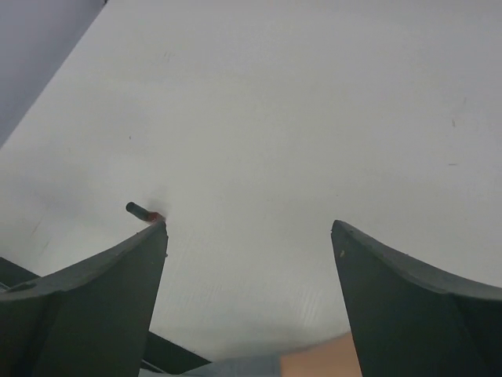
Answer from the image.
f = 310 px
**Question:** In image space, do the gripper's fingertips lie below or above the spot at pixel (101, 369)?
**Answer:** above

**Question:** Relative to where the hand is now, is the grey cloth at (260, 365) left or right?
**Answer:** right

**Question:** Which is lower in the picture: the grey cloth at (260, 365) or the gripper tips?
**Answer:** the grey cloth at (260, 365)

